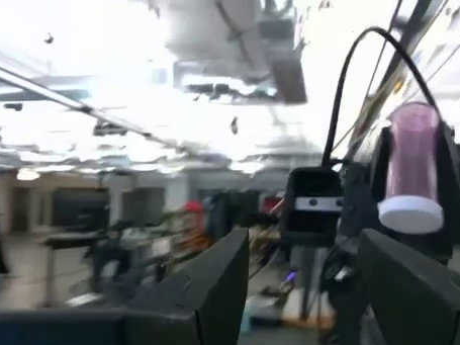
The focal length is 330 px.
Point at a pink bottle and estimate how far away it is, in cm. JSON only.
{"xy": [410, 211], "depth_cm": 13.5}
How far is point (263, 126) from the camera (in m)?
4.515
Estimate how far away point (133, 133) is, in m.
4.479
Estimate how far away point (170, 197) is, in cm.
458.0
